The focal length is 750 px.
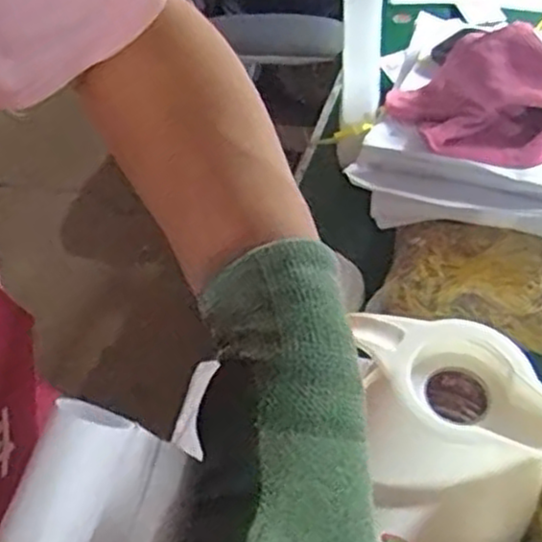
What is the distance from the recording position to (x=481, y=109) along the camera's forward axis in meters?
0.679

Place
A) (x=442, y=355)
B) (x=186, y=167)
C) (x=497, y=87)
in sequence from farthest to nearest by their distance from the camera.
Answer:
1. (x=497, y=87)
2. (x=442, y=355)
3. (x=186, y=167)

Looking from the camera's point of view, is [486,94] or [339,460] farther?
[486,94]

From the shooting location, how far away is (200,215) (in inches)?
12.43

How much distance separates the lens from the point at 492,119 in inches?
27.32

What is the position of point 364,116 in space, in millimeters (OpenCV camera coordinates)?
(92, -153, 738)

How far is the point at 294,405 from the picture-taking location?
0.828ft

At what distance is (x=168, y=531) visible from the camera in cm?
25.7

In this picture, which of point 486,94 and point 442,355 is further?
point 486,94

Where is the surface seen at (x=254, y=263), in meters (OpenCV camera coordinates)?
(-0.006, -0.003, 0.287)

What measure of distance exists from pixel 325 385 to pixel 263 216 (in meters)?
0.074

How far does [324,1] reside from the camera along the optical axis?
3.882ft

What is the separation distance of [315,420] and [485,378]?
0.880 feet

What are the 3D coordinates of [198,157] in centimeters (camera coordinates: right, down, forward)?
(-3.2, -4.9, 32.3)

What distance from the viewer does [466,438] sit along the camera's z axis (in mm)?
451

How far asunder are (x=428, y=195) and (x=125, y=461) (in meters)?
0.498

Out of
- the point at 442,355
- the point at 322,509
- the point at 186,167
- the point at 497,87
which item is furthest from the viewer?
the point at 497,87

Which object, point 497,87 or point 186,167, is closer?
point 186,167

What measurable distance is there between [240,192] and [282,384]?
88mm

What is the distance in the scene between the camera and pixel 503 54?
670 millimetres

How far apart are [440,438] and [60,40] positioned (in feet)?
1.004

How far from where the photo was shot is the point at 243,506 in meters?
0.248

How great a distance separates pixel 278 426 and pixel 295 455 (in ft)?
0.034
